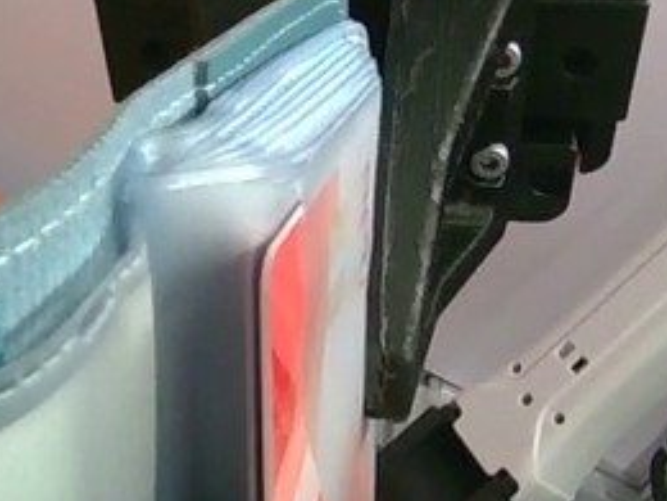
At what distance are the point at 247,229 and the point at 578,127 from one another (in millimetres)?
136

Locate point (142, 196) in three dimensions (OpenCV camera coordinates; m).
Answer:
(-0.014, -0.004, 0.072)

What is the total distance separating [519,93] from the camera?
17.5cm

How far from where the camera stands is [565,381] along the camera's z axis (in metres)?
0.48

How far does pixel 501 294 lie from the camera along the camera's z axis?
810mm

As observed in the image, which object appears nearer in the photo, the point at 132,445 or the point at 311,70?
the point at 132,445

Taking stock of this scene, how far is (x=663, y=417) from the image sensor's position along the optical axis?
2.777ft

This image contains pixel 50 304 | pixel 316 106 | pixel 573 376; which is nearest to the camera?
pixel 50 304

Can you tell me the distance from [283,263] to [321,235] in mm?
13

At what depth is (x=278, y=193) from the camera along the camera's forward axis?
3.06 inches

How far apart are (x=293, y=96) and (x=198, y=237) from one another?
0.082 ft

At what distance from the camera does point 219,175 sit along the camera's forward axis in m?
0.07

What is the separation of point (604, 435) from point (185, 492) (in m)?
0.42

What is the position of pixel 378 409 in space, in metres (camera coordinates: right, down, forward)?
(0.005, 0.019, 0.122)

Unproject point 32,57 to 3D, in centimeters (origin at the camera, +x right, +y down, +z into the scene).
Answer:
(-22.7, -14.5, 74.6)

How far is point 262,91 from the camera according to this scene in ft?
0.31

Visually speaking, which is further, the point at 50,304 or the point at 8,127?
the point at 8,127

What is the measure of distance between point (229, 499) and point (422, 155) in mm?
71

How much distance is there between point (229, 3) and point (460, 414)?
15.05 inches

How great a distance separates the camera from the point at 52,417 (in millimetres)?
60

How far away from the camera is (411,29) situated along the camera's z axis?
148mm

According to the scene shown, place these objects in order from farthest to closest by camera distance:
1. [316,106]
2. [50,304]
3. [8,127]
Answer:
[8,127], [316,106], [50,304]

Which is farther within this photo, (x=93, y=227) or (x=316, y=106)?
(x=316, y=106)
